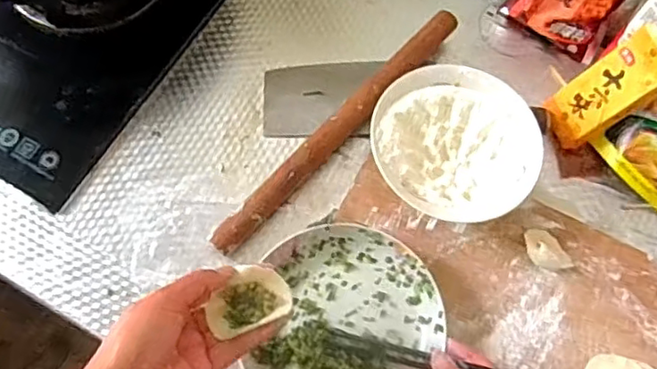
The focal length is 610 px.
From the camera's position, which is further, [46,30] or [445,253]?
[46,30]

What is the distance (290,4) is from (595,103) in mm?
377

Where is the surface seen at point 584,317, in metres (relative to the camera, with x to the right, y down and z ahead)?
(0.254, 0.132, 0.621)

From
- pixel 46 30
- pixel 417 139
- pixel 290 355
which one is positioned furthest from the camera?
pixel 46 30

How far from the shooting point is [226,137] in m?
0.696

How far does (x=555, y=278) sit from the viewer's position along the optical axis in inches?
24.96

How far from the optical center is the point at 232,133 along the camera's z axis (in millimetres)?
698

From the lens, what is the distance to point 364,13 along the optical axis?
0.762 metres

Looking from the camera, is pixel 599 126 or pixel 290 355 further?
pixel 599 126

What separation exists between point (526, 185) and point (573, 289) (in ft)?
0.387

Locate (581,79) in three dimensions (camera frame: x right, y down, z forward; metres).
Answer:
(0.277, -0.115, 0.673)

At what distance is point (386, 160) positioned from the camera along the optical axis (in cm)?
61.4

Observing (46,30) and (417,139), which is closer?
(417,139)

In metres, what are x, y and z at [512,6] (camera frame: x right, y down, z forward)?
(0.227, -0.219, 0.751)

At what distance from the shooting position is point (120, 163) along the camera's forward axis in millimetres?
680

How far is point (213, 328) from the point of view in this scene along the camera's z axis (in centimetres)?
48.2

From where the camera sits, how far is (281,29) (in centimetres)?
75.0

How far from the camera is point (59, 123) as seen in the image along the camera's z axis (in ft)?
2.246

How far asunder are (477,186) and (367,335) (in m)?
0.188

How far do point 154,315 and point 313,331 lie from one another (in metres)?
0.202

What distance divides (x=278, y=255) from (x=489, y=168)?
0.236 m

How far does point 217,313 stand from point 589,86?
461 millimetres

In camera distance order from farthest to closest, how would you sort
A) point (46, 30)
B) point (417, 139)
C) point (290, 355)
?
point (46, 30) > point (417, 139) > point (290, 355)
